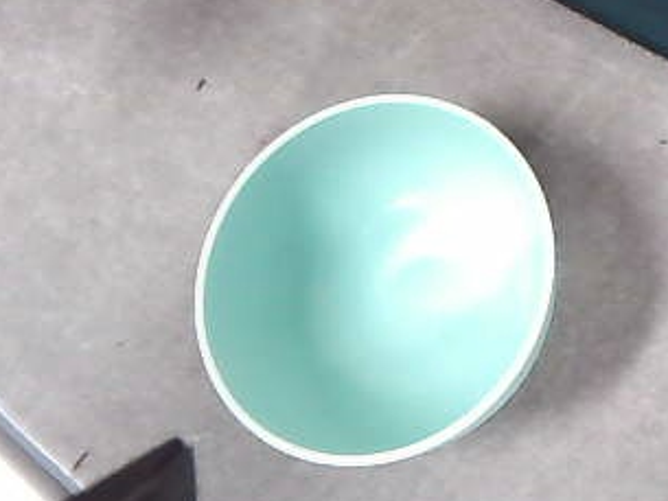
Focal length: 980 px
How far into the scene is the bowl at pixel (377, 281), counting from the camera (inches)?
It's 14.5 in away.
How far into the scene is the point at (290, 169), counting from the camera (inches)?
It's 13.5 in away.
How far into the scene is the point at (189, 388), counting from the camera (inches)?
It's 15.5 in away.
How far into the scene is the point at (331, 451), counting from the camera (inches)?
It's 12.0 in away.
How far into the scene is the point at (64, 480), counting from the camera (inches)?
It's 15.9 in away.
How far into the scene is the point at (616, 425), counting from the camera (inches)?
It's 12.5 in away.
